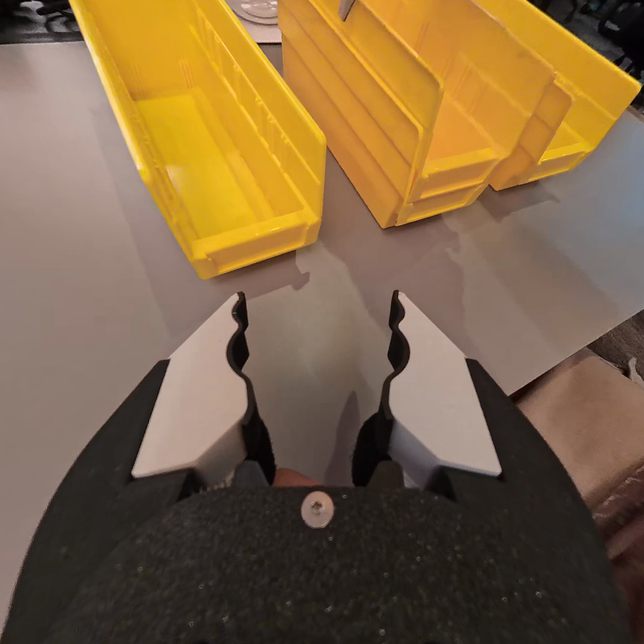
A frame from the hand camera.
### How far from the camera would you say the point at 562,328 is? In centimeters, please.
Estimated at 25.8 cm.

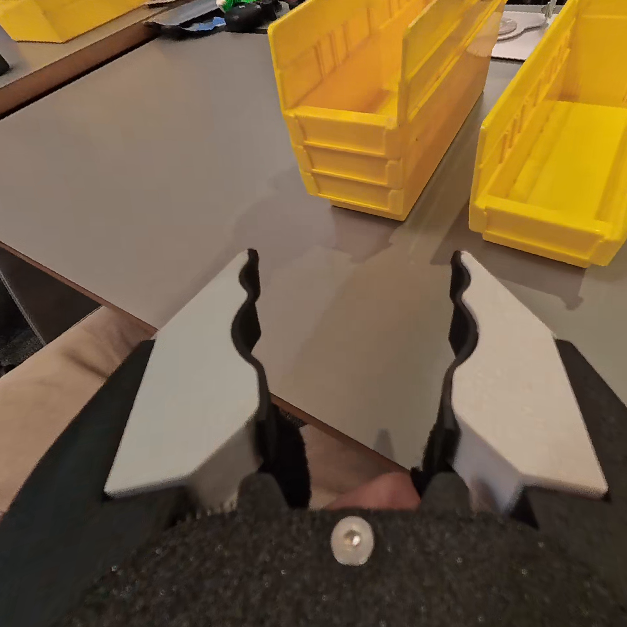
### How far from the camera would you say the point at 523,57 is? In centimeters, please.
Estimated at 43.8 cm.

